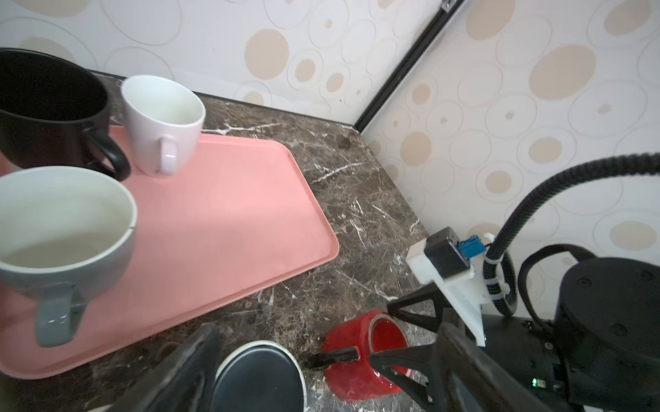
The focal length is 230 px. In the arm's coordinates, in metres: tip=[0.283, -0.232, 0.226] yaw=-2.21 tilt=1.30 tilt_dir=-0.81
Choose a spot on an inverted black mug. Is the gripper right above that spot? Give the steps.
Inverted black mug: pixel (261, 375)
Where the gripper would land: (239, 386)
Offset right in the image ≈ 0.015 m
Offset up in the image ≈ 0.008 m
Image right, in the arm's axes = (cos(yaw), sin(yaw)) = (cos(-2.21), sin(-2.21)) = (-0.597, -0.803)
Image up, in the arm's axes = (-sin(yaw), cos(yaw)) = (0.803, -0.597)
Move = offset right · image right + offset up · image up = 0.015 · (-0.597, -0.803) + 0.008 · (0.803, -0.597) = (-0.003, -0.017) m
Target = tip + move = (0.283, -0.232) + (-0.003, -0.017) = (0.280, -0.249) m
Distance to move = √((-0.003)² + (-0.017)²) = 0.017 m
Lined up (within 0.02 m)? 0.017 < 0.02, so yes
